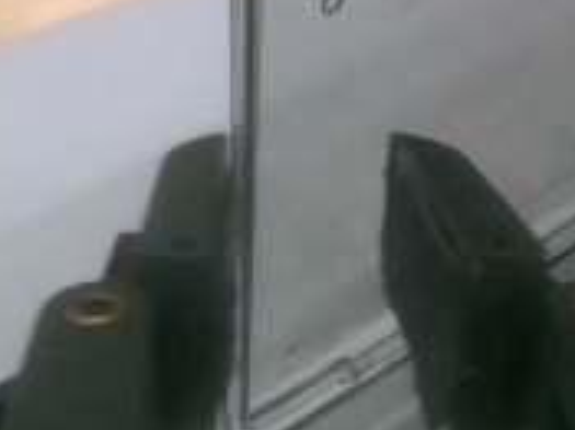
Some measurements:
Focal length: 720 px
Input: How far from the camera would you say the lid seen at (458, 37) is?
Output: about 4 inches
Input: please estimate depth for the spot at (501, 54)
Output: about 5 inches
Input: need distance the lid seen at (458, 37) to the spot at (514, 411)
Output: about 2 inches
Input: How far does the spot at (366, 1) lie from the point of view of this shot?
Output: about 3 inches
